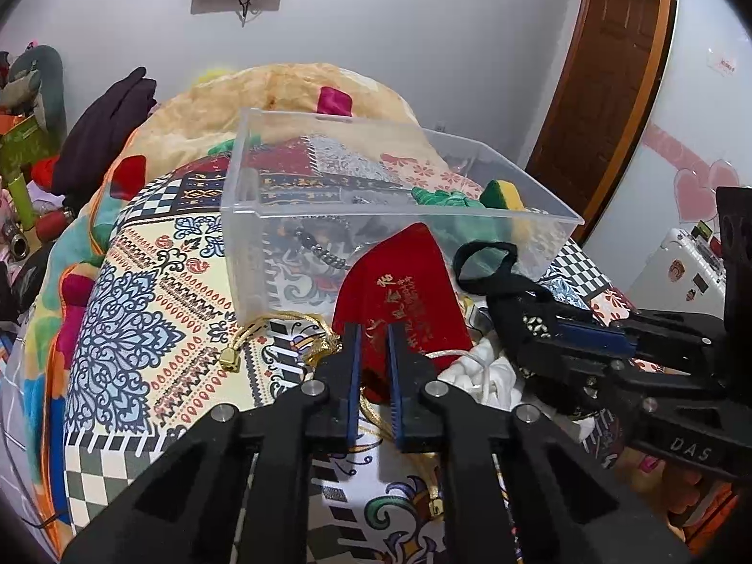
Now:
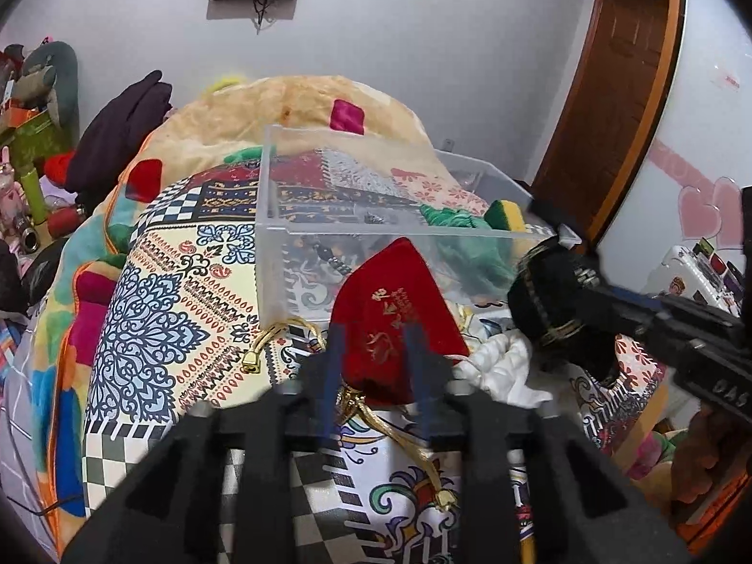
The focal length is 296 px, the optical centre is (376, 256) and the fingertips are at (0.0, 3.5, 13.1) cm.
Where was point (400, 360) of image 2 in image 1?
[386, 357]
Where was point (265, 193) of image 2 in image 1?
[235, 175]
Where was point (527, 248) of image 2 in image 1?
[527, 228]
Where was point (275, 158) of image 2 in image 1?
[258, 146]
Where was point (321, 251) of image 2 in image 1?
[304, 239]
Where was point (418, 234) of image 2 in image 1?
[408, 214]
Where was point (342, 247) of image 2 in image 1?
[327, 234]
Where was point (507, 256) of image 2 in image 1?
[506, 236]
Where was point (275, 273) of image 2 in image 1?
[255, 265]
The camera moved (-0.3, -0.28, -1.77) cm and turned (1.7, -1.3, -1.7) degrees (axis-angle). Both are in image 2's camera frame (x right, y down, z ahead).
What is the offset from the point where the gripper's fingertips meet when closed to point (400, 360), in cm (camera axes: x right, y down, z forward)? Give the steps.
Match in image 1: (386, 357)
Lens distortion: too large to triangulate
Estimated depth: about 13.0 cm
Right of the camera: about 1.1 cm
Down from the camera: about 4.8 cm
Offset = (right, down, depth) - fingertips = (1.1, 4.8, 13.0) - (0.0, 3.5, 13.1) = (1.1, 1.3, -0.1) cm
If I closed now, would that point be between the fingertips? maybe
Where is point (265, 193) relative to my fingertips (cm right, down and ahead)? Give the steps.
Match in image 1: (235, 175)
Lens distortion: too large to triangulate
Estimated depth: about 13.8 cm
Right of the camera: about -5.6 cm
Down from the camera: about -3.2 cm
Offset = (right, down, depth) - fingertips = (-5.6, -3.2, 13.8) - (0.0, 3.5, 13.1) = (-5.6, -6.7, 0.7) cm
If I closed now, would that point be between the fingertips? no
